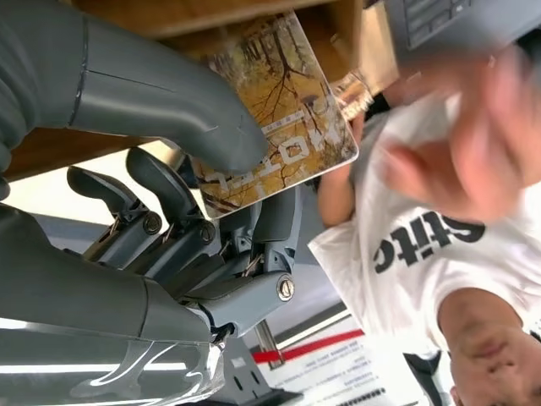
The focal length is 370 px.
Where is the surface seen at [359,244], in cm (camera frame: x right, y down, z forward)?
(19.5, 9.2, 80.1)

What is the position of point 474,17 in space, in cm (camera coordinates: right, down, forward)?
(19.7, -17.9, 35.6)

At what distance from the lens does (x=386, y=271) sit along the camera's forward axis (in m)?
0.758

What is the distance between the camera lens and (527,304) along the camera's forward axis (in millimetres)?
644

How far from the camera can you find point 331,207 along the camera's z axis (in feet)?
2.730

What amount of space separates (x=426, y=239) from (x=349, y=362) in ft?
18.819

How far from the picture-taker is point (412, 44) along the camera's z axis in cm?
35.3

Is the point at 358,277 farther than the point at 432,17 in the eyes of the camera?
Yes

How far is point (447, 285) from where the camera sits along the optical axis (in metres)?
0.692

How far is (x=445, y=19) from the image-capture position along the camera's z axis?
13.41 inches

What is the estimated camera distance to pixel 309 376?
234.47 inches

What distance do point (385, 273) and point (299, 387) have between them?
596.6cm

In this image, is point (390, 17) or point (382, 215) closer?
point (390, 17)

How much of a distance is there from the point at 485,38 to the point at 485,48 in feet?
0.064

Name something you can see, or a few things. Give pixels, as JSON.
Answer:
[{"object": "room key card", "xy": [275, 111]}]

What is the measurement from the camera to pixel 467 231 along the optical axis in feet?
2.271

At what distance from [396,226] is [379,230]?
36 mm
